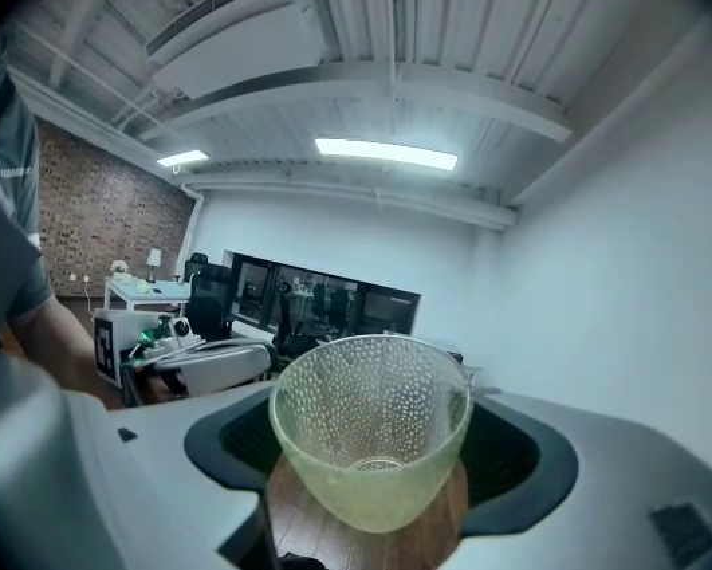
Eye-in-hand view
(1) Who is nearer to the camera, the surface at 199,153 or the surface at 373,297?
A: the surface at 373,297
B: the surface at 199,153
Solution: B
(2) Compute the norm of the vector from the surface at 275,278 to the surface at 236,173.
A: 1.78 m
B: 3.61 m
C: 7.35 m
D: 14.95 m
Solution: A
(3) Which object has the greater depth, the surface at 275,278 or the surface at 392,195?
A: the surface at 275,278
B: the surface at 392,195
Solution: A
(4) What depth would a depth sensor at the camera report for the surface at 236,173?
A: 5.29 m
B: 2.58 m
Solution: B
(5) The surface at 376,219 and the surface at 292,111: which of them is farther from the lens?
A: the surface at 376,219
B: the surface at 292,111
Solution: A
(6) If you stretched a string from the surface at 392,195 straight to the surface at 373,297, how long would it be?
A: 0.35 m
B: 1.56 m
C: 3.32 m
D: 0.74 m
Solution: B
